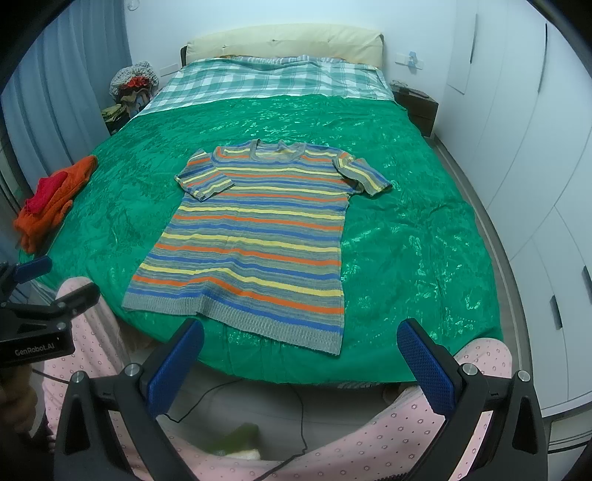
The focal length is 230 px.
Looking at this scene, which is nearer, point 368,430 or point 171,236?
point 368,430

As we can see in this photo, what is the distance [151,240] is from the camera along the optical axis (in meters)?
0.413

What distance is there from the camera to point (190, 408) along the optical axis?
2.012 ft

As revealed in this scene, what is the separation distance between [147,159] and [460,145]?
198.8 cm

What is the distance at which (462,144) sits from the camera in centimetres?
125.4

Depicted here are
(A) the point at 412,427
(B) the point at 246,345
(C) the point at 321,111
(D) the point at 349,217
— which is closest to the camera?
(A) the point at 412,427

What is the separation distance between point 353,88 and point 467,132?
924 millimetres

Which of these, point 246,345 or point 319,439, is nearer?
point 246,345

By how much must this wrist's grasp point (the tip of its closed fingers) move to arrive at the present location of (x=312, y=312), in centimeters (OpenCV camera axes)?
(1.8, 4.7, 19.9)

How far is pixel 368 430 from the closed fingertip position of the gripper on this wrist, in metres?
0.202

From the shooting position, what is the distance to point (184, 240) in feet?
1.352

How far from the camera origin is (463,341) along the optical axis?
0.851ft

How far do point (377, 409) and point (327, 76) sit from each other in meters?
1.823

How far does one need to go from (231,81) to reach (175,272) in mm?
1511

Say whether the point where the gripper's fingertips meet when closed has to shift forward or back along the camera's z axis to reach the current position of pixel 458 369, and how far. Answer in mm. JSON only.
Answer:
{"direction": "back", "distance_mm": 63}

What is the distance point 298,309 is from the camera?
33.2 centimetres

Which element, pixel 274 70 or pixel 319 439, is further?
pixel 274 70

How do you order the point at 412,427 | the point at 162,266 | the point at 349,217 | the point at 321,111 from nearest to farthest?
1. the point at 412,427
2. the point at 162,266
3. the point at 349,217
4. the point at 321,111

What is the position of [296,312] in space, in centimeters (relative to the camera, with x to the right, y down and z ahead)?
(-0.3, 8.3, 32.8)

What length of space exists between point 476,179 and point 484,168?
120 mm

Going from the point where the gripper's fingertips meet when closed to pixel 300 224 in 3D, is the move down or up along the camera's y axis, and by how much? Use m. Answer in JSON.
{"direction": "up", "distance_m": 0.096}

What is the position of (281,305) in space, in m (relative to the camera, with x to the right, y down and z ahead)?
(-0.026, 0.074, 0.335)

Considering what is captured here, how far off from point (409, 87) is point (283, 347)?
7.262ft

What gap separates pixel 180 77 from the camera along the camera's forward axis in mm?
1229

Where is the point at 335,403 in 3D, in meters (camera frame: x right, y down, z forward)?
(0.121, 0.494, 0.643)

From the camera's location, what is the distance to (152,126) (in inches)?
35.58

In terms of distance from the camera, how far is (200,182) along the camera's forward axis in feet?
1.727
